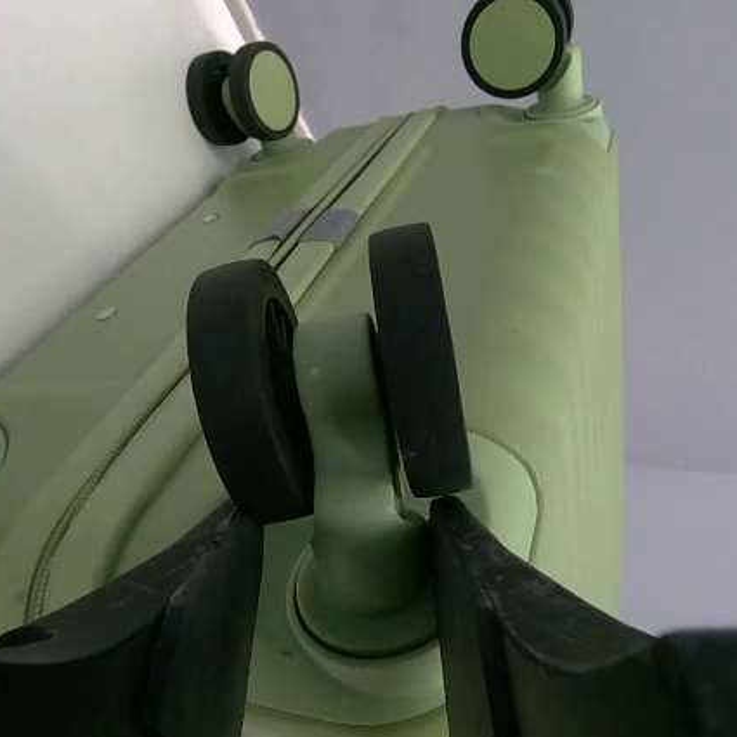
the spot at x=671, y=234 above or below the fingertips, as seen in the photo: above
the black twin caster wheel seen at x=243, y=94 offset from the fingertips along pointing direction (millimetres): 307
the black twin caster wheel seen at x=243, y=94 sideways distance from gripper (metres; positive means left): 0.068
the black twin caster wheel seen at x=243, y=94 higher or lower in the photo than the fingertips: higher
